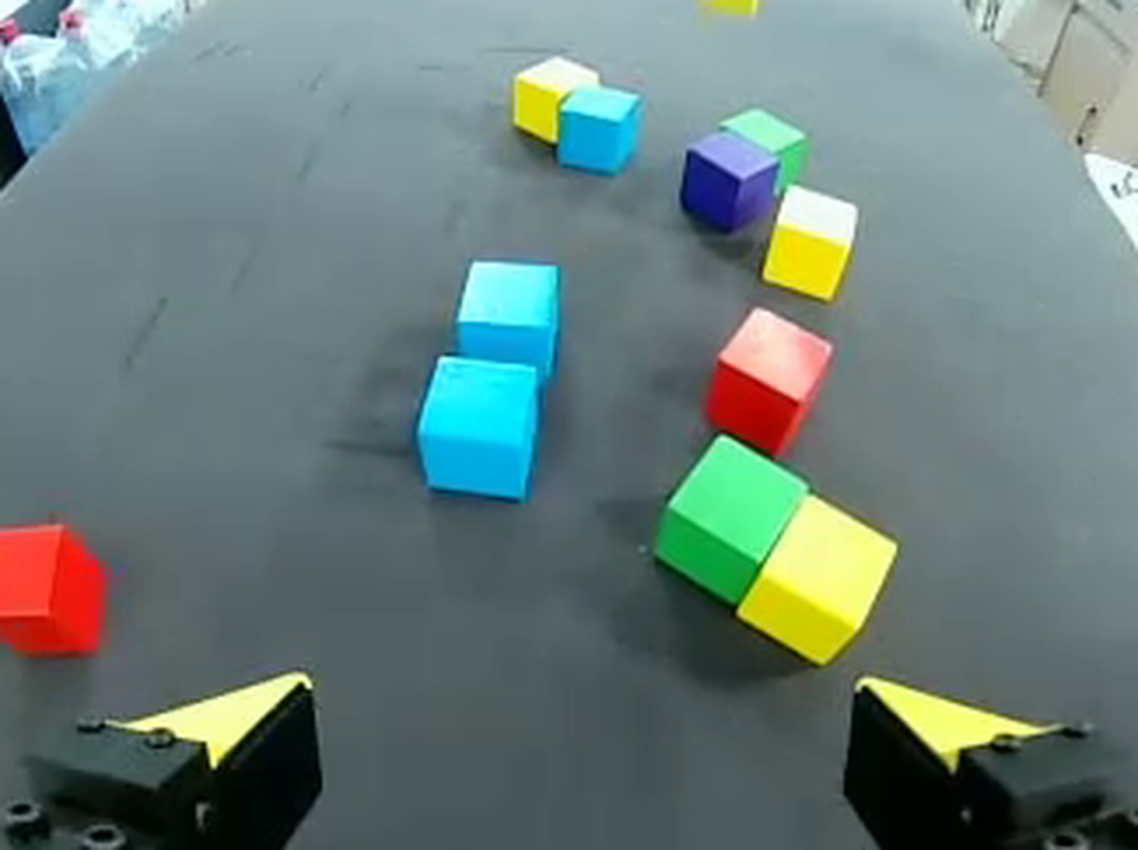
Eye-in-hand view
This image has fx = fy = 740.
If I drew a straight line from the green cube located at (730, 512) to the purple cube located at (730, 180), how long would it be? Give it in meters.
0.161
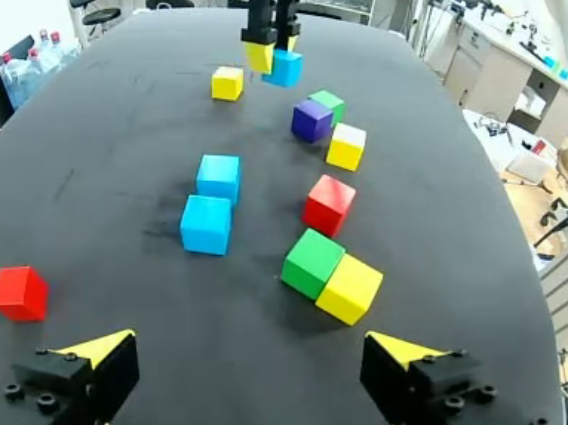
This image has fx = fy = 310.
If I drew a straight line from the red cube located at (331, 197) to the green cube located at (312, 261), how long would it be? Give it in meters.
0.058
